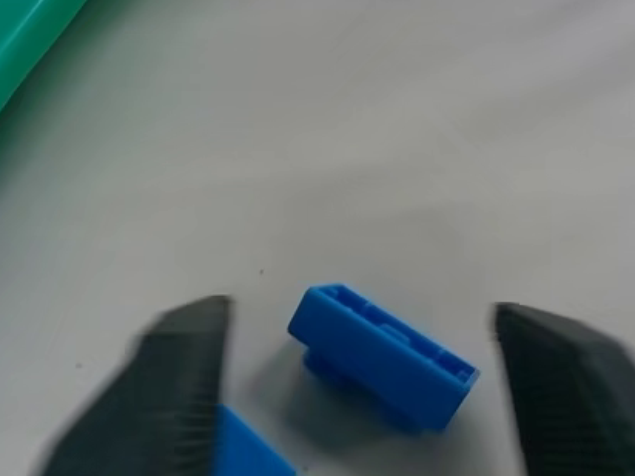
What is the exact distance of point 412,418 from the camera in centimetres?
10.1

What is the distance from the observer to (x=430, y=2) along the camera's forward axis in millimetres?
162

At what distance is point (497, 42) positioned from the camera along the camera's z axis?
152 mm

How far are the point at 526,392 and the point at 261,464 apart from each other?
45mm

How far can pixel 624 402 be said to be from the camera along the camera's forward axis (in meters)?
0.07

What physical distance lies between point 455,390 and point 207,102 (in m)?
0.10

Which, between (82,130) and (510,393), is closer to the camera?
(510,393)

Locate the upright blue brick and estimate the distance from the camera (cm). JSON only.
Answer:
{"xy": [381, 358], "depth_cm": 10.3}

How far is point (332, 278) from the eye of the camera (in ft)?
0.41

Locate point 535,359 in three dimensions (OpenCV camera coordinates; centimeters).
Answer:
(3.4, 1.9, 9.3)

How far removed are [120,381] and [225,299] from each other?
4.3 cm

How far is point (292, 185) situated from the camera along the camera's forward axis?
138 mm

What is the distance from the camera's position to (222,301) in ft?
0.39

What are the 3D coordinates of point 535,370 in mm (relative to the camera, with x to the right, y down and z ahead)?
(34, 21, 93)

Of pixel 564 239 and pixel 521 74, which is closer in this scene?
pixel 564 239

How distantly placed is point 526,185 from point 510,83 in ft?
0.10

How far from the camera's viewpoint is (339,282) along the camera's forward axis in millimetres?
124

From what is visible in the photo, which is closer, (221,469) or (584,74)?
(221,469)
